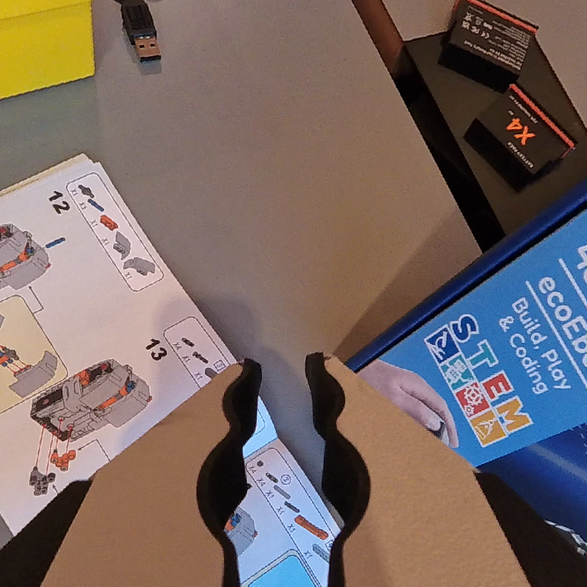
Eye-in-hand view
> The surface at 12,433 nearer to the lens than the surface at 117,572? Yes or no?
no
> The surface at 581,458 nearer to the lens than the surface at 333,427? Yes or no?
no
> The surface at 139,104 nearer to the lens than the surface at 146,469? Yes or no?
no
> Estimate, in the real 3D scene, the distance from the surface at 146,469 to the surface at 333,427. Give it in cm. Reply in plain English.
Around 3.4 cm, point to point.
